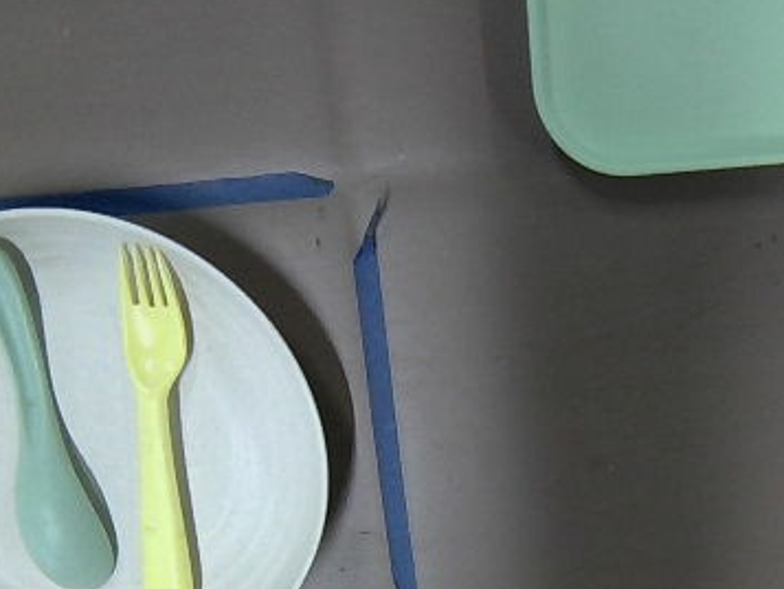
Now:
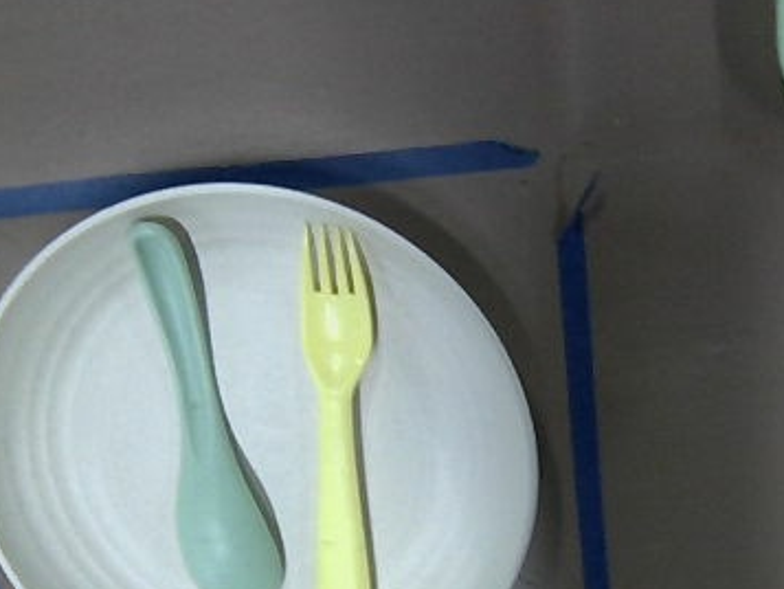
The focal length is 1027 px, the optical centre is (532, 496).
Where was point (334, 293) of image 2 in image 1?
[151, 305]
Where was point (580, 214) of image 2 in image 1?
[371, 238]
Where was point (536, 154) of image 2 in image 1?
[331, 185]
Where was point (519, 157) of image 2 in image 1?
[316, 187]
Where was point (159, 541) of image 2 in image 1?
[5, 526]
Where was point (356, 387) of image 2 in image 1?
[173, 389]
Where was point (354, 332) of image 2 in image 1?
[168, 341]
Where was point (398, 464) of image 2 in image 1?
[217, 460]
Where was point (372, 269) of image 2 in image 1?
[184, 284]
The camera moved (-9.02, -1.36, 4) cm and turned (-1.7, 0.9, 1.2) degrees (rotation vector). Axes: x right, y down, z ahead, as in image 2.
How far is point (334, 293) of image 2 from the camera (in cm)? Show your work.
Same point in image 1: (151, 305)
Lens distortion: small
Corrected for the turn = (151, 305) rotated by (1.7, -0.9, -1.2) degrees = (126, 280)
Parallax in x = 126 - 334 = -208 px
Pixels from centre = 126 - 532 = -406 px
Depth = (focal length * move right - pixels from centre * move ahead) / parallax = (1027 * (-9.02) - (-406) * 4) / (-208) = (-9263.54 - (-1624)) / (-208) = -7639.54 / (-208) = 36.7 cm
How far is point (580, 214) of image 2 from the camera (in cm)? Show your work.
Same point in image 1: (371, 238)
Lens distortion: small
Corrected for the turn = (371, 238) rotated by (1.7, -0.9, -1.2) degrees = (347, 208)
Parallax in x = 347 - 580 = -233 px
Pixels from centre = 347 - 532 = -185 px
Depth = (focal length * move right - pixels from centre * move ahead) / parallax = (1027 * (-9.02) - (-185) * 4) / (-233) = (-9263.54 - (-740)) / (-233) = -8523.54 / (-233) = 36.6 cm
